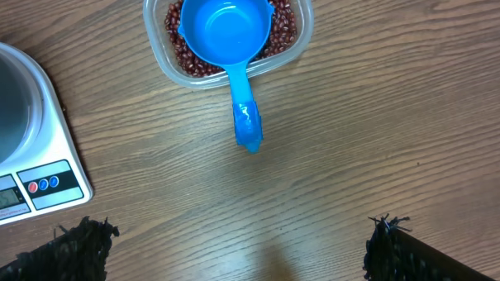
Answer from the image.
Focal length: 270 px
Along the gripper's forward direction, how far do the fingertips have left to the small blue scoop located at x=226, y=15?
24.8 cm more.
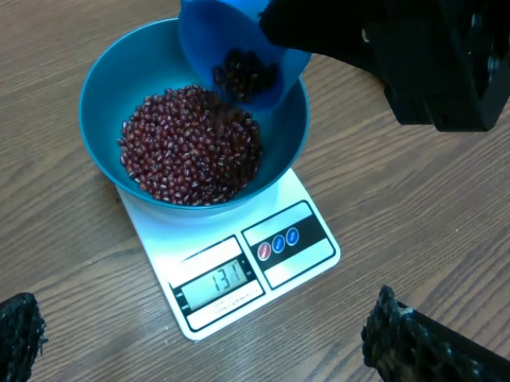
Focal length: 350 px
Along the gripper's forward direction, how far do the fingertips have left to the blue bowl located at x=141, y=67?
24.2 cm more.
